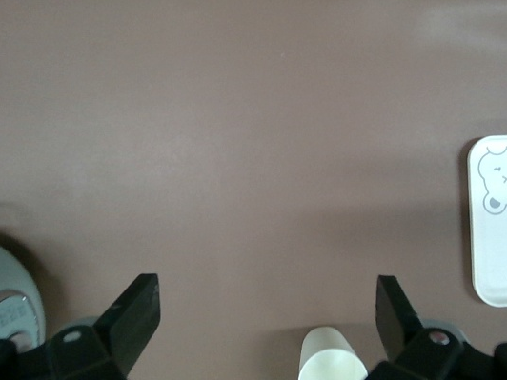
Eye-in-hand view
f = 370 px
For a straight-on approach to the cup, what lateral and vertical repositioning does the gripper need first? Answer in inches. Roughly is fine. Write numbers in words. right two inches and down seven inches
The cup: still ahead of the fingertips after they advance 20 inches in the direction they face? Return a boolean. false
